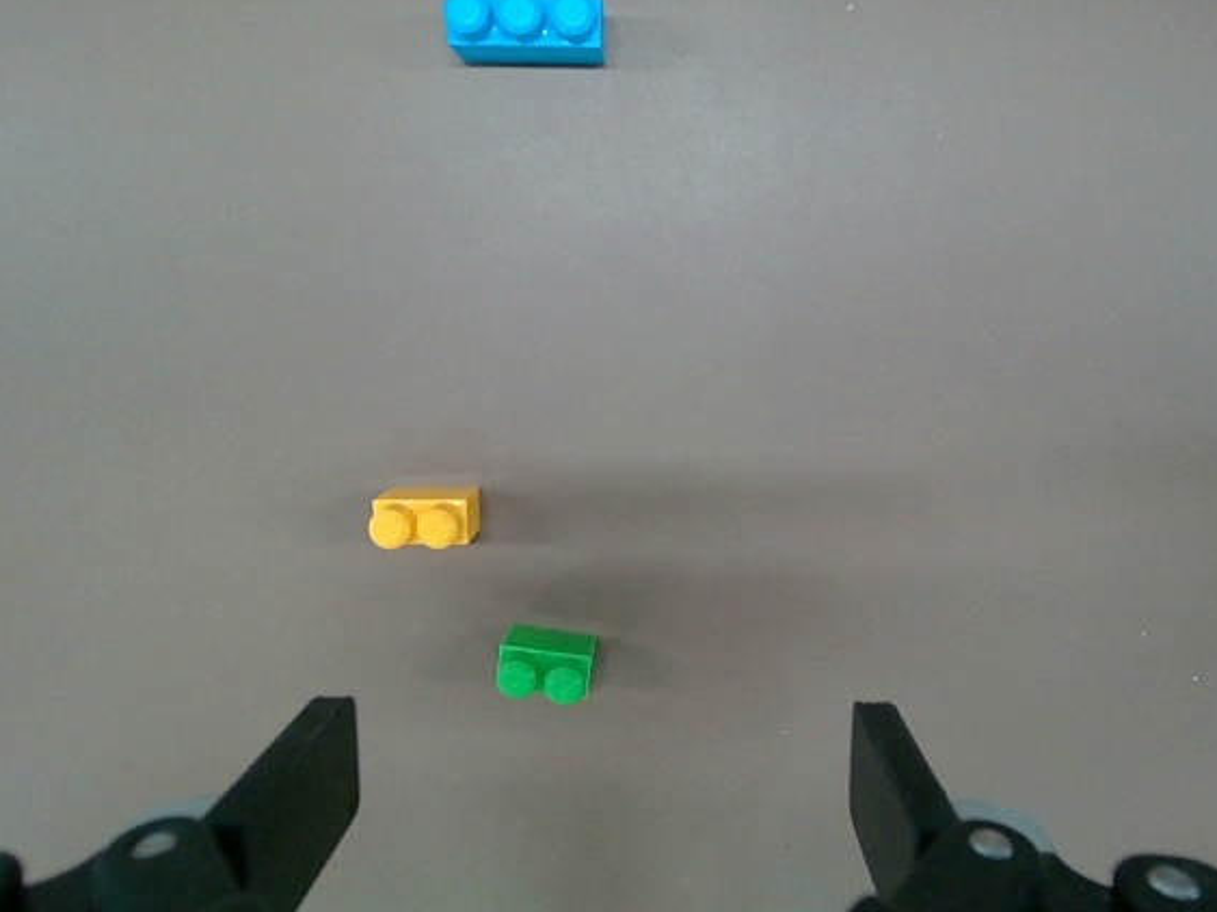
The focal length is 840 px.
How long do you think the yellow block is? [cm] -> It's about 6.8 centimeters long.
